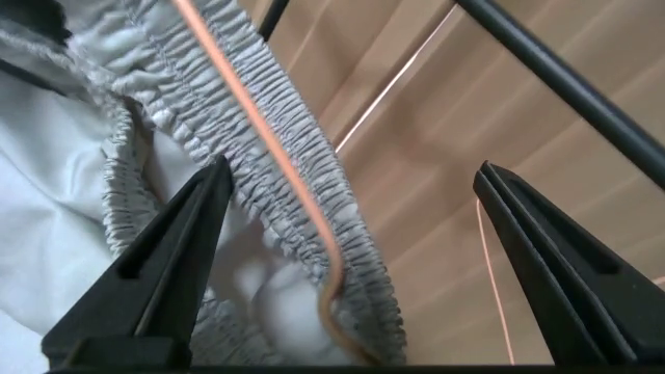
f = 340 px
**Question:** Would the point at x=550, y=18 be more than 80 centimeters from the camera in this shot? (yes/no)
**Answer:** No.

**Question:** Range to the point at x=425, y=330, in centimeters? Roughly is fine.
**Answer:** About 68 centimeters.

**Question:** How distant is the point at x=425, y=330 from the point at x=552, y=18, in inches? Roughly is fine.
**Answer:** About 23 inches.

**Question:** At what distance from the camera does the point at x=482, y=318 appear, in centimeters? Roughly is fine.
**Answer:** About 60 centimeters.

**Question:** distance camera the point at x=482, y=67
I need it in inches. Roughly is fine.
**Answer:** About 18 inches.

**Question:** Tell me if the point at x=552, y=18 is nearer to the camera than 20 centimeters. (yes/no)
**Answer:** No.

